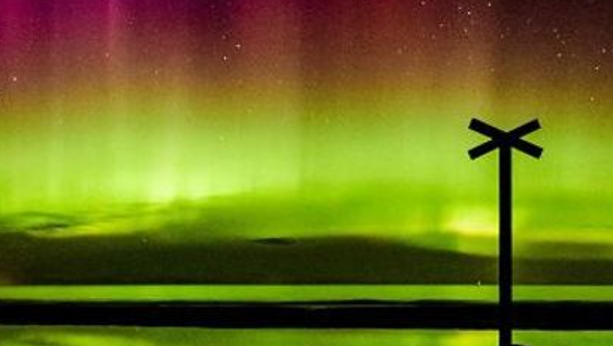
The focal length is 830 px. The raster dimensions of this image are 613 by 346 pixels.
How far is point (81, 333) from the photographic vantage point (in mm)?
44179

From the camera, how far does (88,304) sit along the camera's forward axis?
72.4 meters

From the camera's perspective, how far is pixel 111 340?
39.8 metres

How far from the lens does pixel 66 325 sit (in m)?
50.6

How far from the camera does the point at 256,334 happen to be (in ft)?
148

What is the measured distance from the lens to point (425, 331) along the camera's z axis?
48.6 metres

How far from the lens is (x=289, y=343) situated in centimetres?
3951
